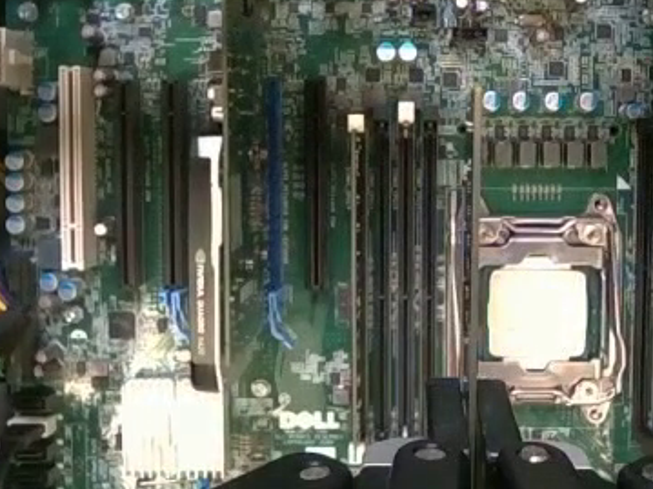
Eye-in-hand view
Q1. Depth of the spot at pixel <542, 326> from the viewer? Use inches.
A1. Somewhere near 12.0 in.

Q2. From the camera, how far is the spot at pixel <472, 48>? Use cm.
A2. The spot at pixel <472, 48> sits about 29.9 cm away.

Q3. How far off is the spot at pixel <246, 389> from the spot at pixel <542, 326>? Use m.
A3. Around 0.134 m.

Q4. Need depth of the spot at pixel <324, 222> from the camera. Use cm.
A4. 31.4 cm from the camera.

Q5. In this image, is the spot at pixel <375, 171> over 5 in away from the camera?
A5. yep

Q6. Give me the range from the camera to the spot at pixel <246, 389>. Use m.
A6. Somewhere near 0.330 m.

